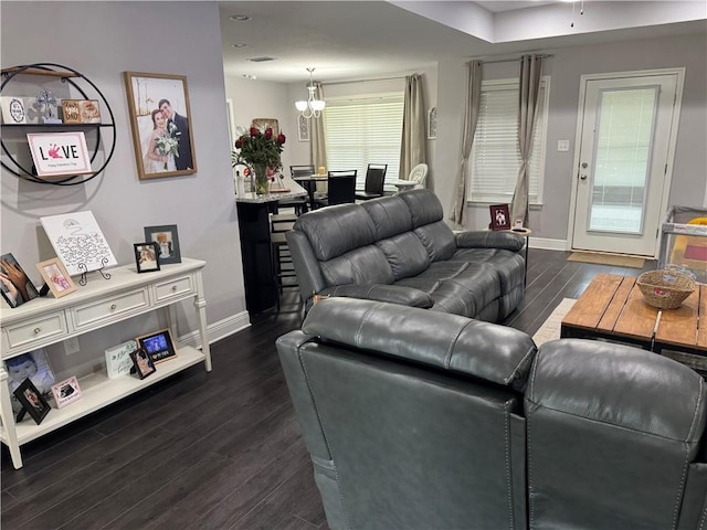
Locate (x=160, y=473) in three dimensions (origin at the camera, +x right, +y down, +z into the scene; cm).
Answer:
(-89, 96, 226)

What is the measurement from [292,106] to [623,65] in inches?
218

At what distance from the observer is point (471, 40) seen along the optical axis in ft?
16.7

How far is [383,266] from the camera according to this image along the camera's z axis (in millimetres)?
3461

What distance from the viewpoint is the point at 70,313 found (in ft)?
7.85

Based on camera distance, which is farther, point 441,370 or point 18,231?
point 18,231

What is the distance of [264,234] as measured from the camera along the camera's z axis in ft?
14.0

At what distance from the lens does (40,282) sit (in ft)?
8.48

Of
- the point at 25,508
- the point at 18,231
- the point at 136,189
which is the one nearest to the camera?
the point at 25,508

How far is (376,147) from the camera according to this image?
8.37 metres

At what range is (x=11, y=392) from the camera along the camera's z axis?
244cm

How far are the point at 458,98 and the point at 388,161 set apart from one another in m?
2.04

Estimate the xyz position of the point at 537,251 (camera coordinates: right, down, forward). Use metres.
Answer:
(2.33, -0.18, 6.20)

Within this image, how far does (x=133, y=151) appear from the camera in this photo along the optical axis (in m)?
3.00

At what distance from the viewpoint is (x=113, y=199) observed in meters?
2.91

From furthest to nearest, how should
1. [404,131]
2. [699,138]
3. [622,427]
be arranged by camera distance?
1. [404,131]
2. [699,138]
3. [622,427]

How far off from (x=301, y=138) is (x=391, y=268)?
6146 millimetres

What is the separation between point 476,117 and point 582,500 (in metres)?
5.90

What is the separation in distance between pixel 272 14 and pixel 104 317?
253 cm

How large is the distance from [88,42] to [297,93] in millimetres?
6503

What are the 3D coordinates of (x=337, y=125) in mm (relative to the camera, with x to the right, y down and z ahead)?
(-285, -2488, 8695)

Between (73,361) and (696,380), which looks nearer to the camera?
(696,380)

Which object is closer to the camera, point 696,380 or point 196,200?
point 696,380
